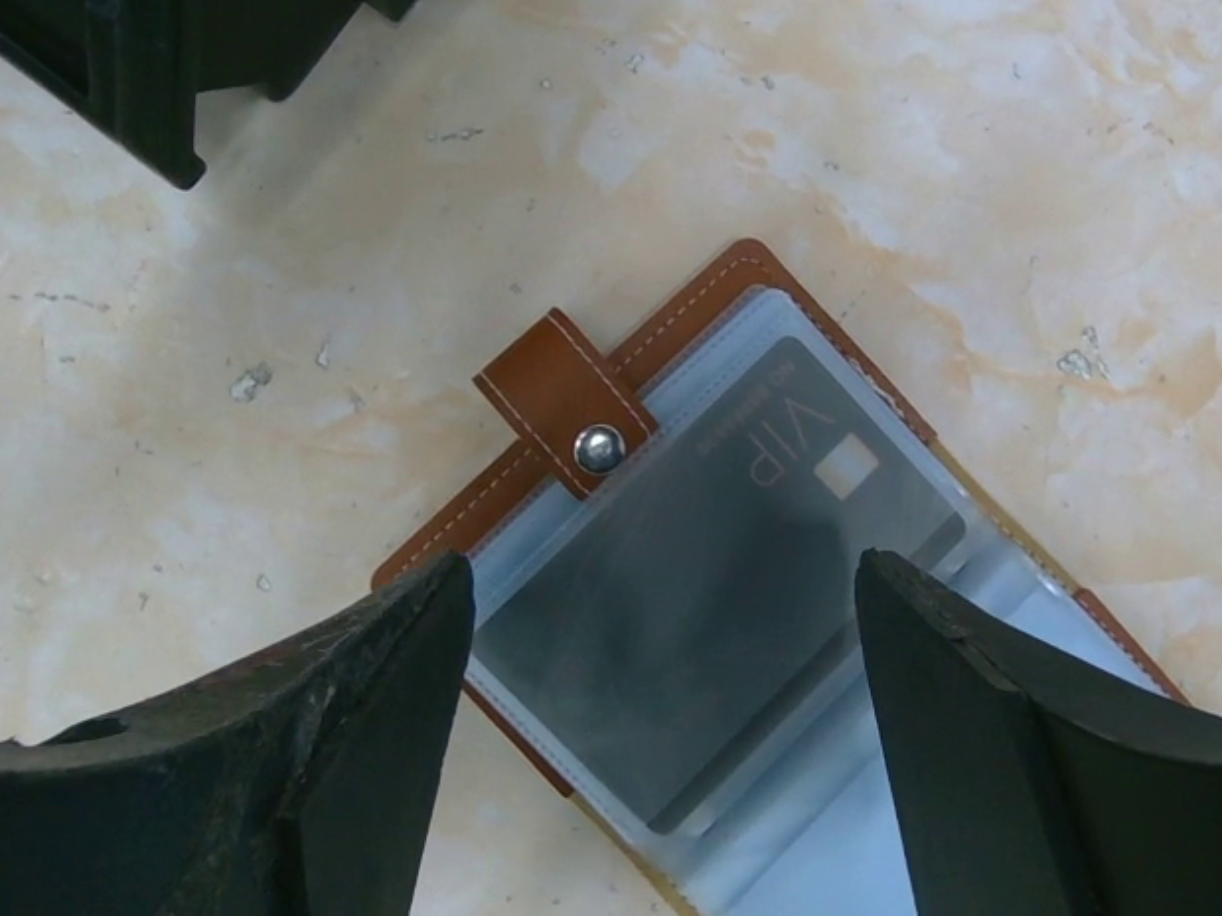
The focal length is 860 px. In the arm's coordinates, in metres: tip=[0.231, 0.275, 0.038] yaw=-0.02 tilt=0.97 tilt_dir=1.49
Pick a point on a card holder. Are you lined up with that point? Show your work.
Card holder: at (664, 541)
Where the gripper would land if it went straight down: (663, 563)
Gap right in the picture ~ 0.000 m
Gap up in the picture ~ 0.004 m
Picture right, in the arm's axes = (cos(yaw), sin(yaw)) = (cos(-0.02), sin(-0.02)) = (1.000, -0.020)
Picture up, in the arm's axes = (-sin(yaw), cos(yaw)) = (0.020, 1.000)
Move = gap right * picture right + gap up * picture up = 0.000 * (1.000, -0.020) + 0.004 * (0.020, 1.000) = (0.000, 0.004) m
New position = tip + move = (0.231, 0.275) + (0.000, 0.004) = (0.231, 0.279) m
Length of the move = sqrt(0.000**2 + 0.004**2) = 0.004 m
Lined up (within 0.02 m)? 0.004 < 0.02, so yes
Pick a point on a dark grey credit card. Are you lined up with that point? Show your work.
Dark grey credit card: at (670, 634)
Where the gripper would land if it went straight down: (663, 563)
Gap right in the picture ~ 0.001 m
Gap up in the picture ~ -0.013 m
Picture right, in the arm's axes = (cos(yaw), sin(yaw)) = (cos(-0.02), sin(-0.02)) = (1.000, -0.020)
Picture up, in the arm's axes = (-sin(yaw), cos(yaw)) = (0.020, 1.000)
Move = gap right * picture right + gap up * picture up = 0.001 * (1.000, -0.020) + (-0.013) * (0.020, 1.000) = (0.001, -0.013) m
New position = tip + move = (0.231, 0.275) + (0.001, -0.013) = (0.232, 0.262) m
Length of the move = sqrt(0.001**2 + (-0.013)**2) = 0.013 m
Lined up (within 0.02 m)? 0.013 < 0.02, so yes
